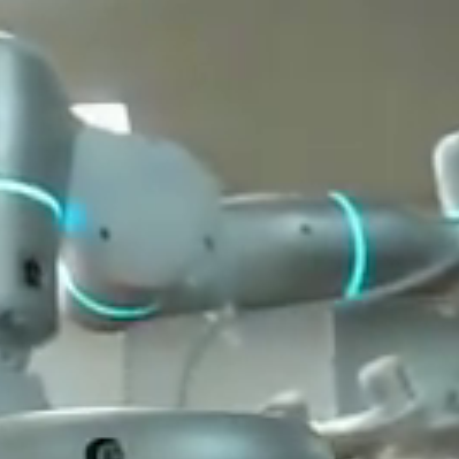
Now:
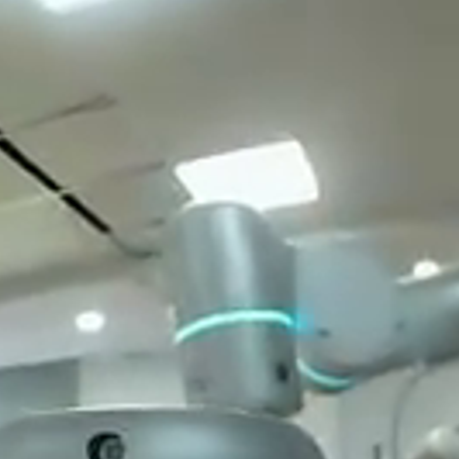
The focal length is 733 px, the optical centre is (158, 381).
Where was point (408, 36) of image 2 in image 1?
[265, 12]
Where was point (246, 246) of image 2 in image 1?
[17, 94]
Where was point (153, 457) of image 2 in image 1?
moved
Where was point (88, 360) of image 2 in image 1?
out of view
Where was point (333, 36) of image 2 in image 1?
out of view
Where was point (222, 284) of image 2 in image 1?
out of view
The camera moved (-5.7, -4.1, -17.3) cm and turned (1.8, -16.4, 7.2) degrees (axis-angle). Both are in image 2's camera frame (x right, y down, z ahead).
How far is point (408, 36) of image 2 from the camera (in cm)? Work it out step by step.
In image 1: (265, 12)
Lens distortion: too large to triangulate
Estimated depth ≈ 240.3 cm
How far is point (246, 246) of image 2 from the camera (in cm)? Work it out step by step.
In image 1: (17, 94)
Lens distortion: too large to triangulate
Estimated depth ≈ 58.7 cm
